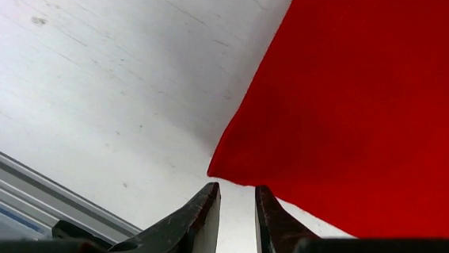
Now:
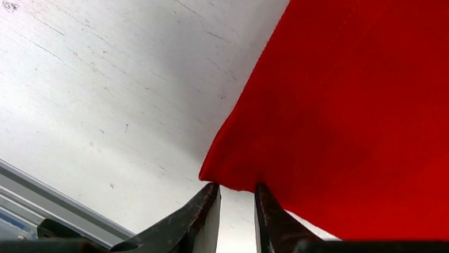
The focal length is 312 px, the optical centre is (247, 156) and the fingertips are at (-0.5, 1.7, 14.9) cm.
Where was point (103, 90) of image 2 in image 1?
[119, 94]
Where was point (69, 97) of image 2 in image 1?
[88, 102]
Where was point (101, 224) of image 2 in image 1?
[112, 224]
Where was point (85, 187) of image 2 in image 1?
[100, 188]
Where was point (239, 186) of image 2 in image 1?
[245, 182]
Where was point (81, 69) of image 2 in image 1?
[100, 76]
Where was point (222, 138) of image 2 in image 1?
[229, 136]
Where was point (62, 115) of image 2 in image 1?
[80, 118]
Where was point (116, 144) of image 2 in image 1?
[130, 145]
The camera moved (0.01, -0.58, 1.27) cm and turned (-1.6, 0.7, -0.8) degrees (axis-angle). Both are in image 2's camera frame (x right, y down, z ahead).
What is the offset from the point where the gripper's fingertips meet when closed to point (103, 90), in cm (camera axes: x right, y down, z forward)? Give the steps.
Same point in image 1: (119, 94)
Lens distortion: small
With the camera's turn undone = (119, 94) rotated by (1.6, -0.7, 0.8) degrees = (115, 83)
Disparity in x = 115 - 103 = 12 px
Pixels from centre = 115 - 247 = -132 px
Depth = (focal length · move right - pixels from centre · move ahead) / disparity = (312 · 0.01 - (-132) · 1.27) / 12 = (3.12 - (-167.64)) / 12 = 170.76 / 12 = 14.2 cm
Right of the camera = (x - centre x) · depth / focal length = (103 - 247) · 14.2 / 312 = -6.6 cm
Down from the camera = (y - centre y) · depth / focal length = (90 - 156) · 14.2 / 312 = -3.0 cm
Offset = (right, down, depth) - fingertips = (-6.6, -3.0, 14.2) - (-0.5, 1.7, 14.9) = (-6.1, -4.7, -0.7) cm
Between the fingers? no
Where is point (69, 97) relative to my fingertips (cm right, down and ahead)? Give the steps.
Same point in image 1: (88, 102)
Lens distortion: small
With the camera's turn undone = (88, 102) rotated by (1.6, -0.7, 0.8) degrees = (83, 90)
Disparity in x = 83 - 69 = 14 px
Pixels from centre = 83 - 247 = -164 px
Depth = (focal length · move right - pixels from centre · move ahead) / disparity = (312 · 0.01 - (-164) · 1.27) / 14 = (3.12 - (-208.28)) / 14 = 211.4 / 14 = 15.1 cm
Right of the camera = (x - centre x) · depth / focal length = (69 - 247) · 15.1 / 312 = -8.6 cm
Down from the camera = (y - centre y) · depth / focal length = (97 - 156) · 15.1 / 312 = -2.9 cm
Offset = (right, down, depth) - fingertips = (-8.6, -2.9, 15.1) - (-0.5, 1.7, 14.9) = (-8.1, -4.6, 0.2) cm
Between the fingers? no
